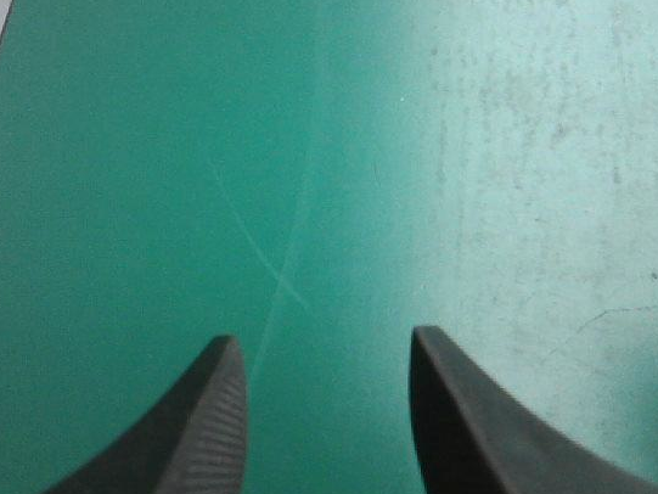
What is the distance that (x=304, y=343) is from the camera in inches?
11.21

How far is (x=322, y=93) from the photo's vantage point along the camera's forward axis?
32.6 cm

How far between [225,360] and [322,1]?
291mm

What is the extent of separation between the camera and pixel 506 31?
0.325 m

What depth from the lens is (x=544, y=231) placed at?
11.35 inches

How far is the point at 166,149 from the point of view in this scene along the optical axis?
32.7cm

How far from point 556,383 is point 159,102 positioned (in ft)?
0.818

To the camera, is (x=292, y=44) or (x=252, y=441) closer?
(x=252, y=441)

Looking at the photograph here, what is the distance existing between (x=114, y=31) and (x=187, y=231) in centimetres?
14.2

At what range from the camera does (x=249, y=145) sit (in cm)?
32.1

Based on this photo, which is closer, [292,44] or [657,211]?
[657,211]

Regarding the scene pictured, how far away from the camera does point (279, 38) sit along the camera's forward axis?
1.119ft

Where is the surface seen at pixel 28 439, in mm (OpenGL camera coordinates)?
(-141, -90, -287)

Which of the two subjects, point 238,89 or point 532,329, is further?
point 238,89

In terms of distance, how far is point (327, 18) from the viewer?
1.120ft

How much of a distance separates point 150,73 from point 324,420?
0.710ft

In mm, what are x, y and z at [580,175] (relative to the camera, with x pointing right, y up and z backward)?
(122, 35, -295)

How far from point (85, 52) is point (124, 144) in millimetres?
70

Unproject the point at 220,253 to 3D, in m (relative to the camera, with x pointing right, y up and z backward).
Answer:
(-0.055, -0.003, -0.304)

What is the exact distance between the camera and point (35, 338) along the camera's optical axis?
0.989ft

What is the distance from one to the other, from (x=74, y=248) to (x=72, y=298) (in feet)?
0.088
